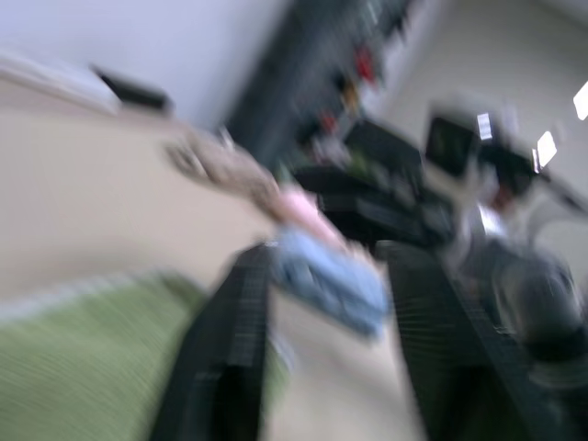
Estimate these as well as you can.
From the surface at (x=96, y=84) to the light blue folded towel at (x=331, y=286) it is 48.5 cm.
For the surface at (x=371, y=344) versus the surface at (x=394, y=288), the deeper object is the surface at (x=371, y=344).
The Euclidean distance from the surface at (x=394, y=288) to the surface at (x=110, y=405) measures 13.7 cm.
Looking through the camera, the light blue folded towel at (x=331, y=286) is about 40.4 cm away.
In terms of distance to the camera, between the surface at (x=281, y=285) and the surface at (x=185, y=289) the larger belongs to the surface at (x=281, y=285).
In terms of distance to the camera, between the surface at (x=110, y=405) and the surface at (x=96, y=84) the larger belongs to the surface at (x=96, y=84).
